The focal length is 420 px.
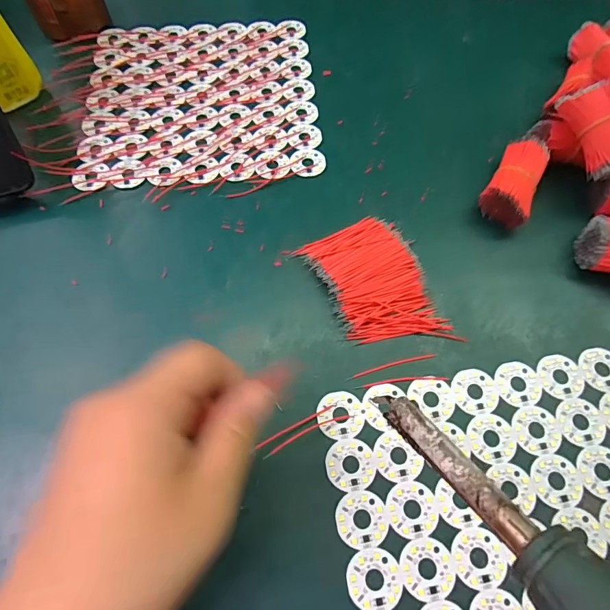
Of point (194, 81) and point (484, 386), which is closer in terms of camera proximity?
point (484, 386)

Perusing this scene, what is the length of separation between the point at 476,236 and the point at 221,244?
20.5 cm

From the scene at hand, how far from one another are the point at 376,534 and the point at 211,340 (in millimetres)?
161

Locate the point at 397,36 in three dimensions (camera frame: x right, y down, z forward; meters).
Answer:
(0.098, -0.283, 0.443)

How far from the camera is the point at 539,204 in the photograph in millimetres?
366

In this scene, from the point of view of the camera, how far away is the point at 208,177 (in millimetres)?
359

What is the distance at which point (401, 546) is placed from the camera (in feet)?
0.800

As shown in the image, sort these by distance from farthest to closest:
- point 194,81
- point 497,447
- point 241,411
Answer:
point 194,81 → point 497,447 → point 241,411

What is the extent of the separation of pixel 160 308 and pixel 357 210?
0.575 ft

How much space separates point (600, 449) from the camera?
0.879 ft

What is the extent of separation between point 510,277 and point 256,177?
0.221m

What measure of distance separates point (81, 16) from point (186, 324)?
356 millimetres

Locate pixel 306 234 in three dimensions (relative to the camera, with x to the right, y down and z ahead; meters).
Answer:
(0.001, -0.057, 0.337)

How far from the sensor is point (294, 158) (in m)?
0.369

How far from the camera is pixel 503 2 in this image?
478 mm

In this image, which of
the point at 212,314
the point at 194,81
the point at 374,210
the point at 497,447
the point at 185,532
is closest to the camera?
the point at 185,532

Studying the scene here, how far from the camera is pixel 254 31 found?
0.441m

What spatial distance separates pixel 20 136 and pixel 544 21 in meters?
0.543

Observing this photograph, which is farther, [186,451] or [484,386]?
[484,386]

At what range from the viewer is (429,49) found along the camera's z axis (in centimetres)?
43.8

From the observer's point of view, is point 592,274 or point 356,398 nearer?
point 356,398

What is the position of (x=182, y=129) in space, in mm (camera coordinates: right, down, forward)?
(-111, -159, 382)

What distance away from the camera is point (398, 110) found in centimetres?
39.7
